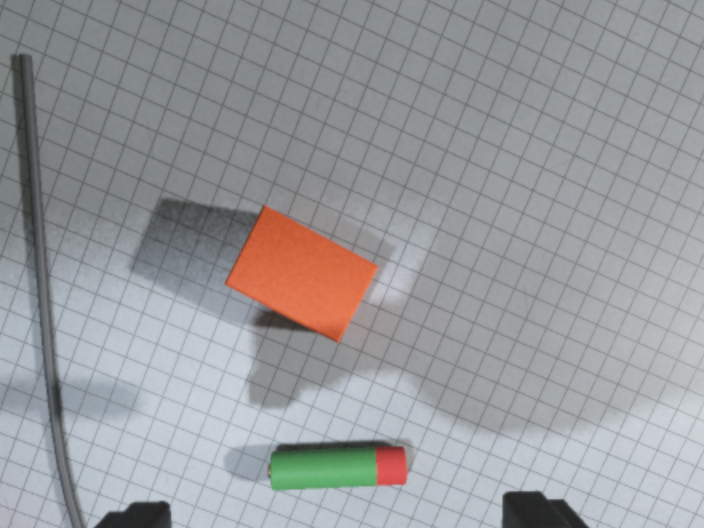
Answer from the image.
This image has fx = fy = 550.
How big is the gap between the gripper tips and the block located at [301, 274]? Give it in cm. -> around 8.1 cm
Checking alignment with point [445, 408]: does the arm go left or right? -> right
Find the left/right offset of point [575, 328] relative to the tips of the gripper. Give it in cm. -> right 9.0 cm
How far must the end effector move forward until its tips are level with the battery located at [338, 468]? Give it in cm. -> around 7.0 cm
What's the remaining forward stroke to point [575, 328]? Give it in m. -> around 0.090 m
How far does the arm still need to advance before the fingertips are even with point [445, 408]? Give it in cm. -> around 8.6 cm
